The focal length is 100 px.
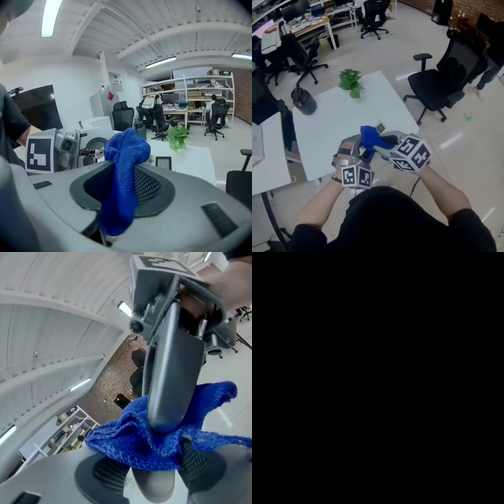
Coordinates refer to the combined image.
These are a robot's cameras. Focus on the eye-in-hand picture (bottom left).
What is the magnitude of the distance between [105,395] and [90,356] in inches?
89.70

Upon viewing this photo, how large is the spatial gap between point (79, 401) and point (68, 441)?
139.72 inches

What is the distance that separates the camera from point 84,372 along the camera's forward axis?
4.391 meters

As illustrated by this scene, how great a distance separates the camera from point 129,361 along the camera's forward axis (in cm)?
432.7

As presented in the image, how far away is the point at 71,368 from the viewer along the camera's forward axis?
3354 millimetres

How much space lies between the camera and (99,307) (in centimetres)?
218.6

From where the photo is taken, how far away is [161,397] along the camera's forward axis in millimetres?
81

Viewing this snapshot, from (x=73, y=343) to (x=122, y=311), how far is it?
155.8 centimetres

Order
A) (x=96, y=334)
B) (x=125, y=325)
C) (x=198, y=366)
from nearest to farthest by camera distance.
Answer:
(x=198, y=366) < (x=96, y=334) < (x=125, y=325)

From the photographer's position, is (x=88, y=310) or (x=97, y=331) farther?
(x=97, y=331)

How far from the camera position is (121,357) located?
14.453 feet

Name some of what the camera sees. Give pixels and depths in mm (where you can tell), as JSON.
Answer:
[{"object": "grey remote control", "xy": [168, 366], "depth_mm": 79}, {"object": "blue cloth", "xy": [136, 439]}]

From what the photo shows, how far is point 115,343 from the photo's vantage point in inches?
170.32

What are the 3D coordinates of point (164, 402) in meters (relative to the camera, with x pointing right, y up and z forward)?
(0.035, -0.023, 0.081)

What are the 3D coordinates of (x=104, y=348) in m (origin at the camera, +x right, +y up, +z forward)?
(-0.977, 1.325, 4.357)

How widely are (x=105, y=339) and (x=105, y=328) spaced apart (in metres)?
0.671

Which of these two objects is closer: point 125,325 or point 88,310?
point 88,310

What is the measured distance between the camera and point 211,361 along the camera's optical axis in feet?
5.892
